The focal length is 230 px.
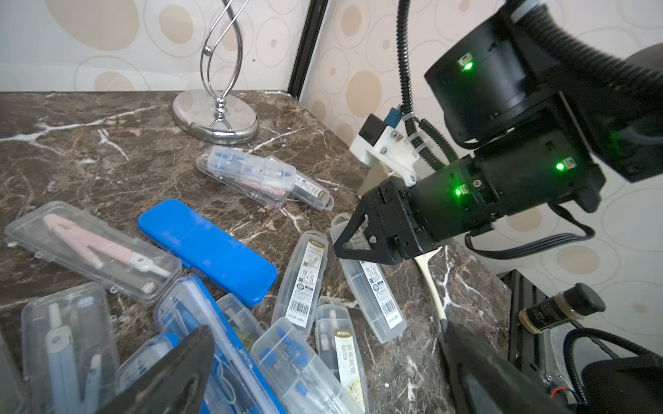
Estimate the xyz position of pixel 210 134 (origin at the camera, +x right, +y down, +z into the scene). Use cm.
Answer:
(-19.9, -11.3, 38.9)

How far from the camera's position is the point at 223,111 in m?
0.42

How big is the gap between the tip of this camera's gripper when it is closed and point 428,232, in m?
0.14

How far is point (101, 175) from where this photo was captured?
282 millimetres

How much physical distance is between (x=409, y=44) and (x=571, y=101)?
461mm

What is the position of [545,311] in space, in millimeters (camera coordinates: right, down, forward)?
(353, 159, 377)

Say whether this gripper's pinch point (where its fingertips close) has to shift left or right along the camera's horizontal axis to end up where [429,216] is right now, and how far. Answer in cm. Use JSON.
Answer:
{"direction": "right", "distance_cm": 8.5}

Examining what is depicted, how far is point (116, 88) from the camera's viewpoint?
0.41 m

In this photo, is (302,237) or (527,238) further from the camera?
(527,238)

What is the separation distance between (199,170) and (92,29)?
26.7 cm

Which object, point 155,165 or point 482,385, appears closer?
point 482,385

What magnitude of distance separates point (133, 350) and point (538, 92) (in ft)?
1.12

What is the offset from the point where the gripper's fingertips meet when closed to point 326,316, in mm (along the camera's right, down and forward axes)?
(-3, 67, 168)

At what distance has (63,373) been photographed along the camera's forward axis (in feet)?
0.54

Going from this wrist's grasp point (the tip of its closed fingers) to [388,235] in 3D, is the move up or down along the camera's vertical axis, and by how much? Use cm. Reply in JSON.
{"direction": "up", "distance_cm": 2.8}

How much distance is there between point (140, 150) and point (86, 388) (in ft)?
0.89

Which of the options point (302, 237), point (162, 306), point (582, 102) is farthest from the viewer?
point (302, 237)

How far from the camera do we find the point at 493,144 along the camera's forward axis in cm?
16.6

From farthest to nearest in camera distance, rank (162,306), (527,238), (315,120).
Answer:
(315,120), (527,238), (162,306)

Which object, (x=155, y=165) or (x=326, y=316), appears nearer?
(x=326, y=316)

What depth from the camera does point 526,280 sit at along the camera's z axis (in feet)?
1.64

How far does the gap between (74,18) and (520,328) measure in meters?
0.83

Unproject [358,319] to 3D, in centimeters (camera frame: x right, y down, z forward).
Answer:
(3.8, 13.3, 29.2)

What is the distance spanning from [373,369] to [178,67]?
1.967ft

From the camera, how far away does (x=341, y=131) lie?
678 millimetres

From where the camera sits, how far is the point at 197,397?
3.28 inches

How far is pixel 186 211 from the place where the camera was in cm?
27.4
